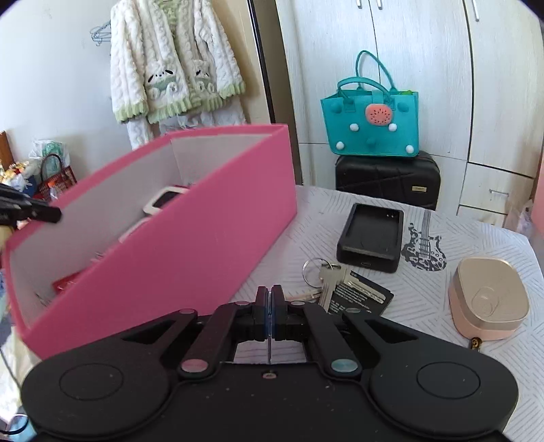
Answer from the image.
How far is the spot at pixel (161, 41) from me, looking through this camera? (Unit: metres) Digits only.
0.695

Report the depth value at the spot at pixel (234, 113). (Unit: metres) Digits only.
1.115

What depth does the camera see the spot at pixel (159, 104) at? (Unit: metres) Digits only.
0.812

